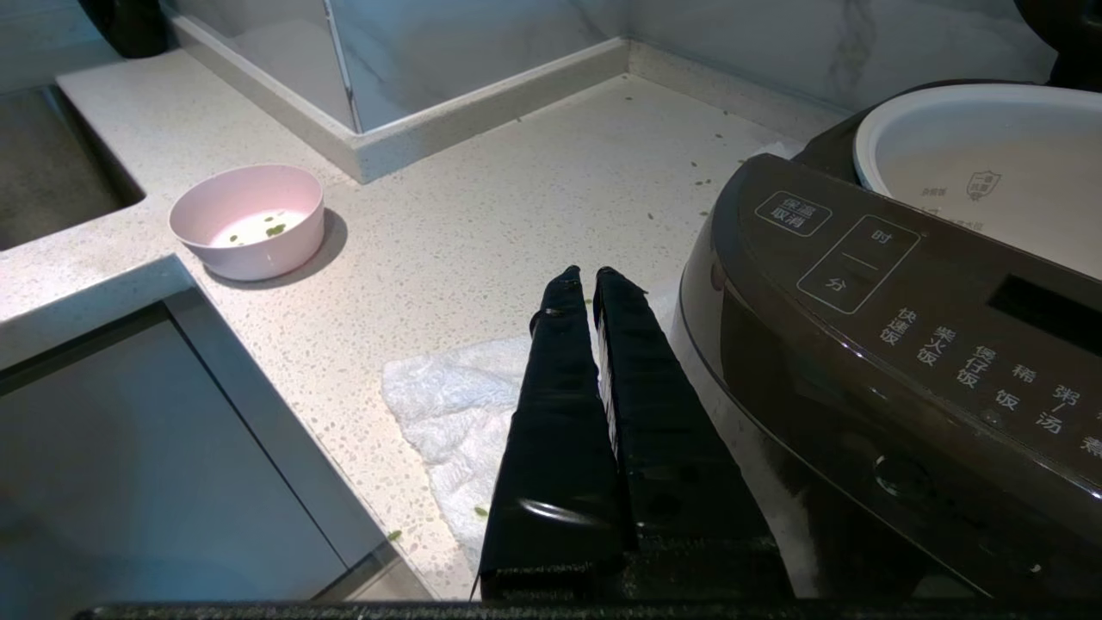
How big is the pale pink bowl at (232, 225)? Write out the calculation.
Physical size: about 11.4 cm
Edge pixels: (173, 233), (323, 214)
Size in the image = sqrt((323 - 173)^2 + (233 - 214)^2) = 151 px
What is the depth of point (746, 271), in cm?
17.8
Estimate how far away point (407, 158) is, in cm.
56.7
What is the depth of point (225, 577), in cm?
75.5
